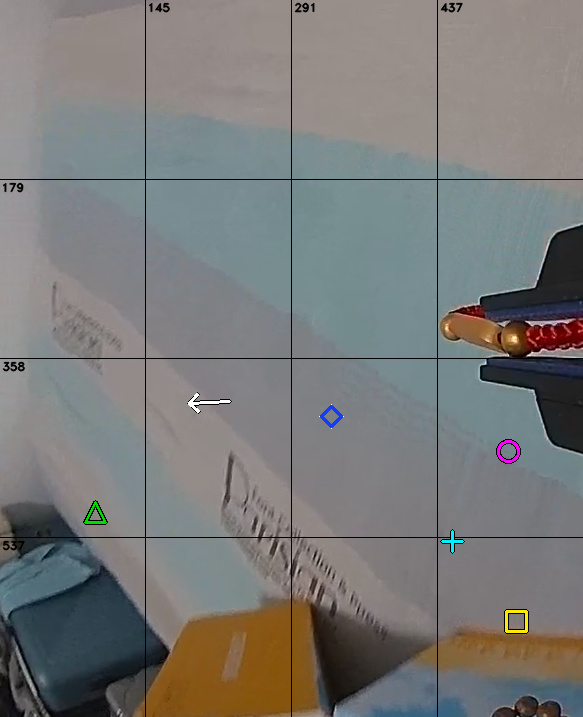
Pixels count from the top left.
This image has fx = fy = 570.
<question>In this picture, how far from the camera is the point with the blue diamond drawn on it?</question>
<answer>43.9 centimetres</answer>
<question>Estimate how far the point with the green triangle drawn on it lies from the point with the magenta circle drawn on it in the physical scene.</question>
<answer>88.1 centimetres</answer>
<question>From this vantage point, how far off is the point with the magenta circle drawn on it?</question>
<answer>30.5 centimetres</answer>
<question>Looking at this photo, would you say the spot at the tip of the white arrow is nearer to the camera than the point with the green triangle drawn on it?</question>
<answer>Yes</answer>
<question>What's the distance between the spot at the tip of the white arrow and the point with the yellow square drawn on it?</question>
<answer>44.7 centimetres</answer>
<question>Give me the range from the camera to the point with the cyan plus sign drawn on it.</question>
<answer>34.9 centimetres</answer>
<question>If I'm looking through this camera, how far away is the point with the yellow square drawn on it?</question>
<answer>31.6 centimetres</answer>
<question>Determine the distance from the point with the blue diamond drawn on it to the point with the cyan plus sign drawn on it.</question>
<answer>13.8 centimetres</answer>
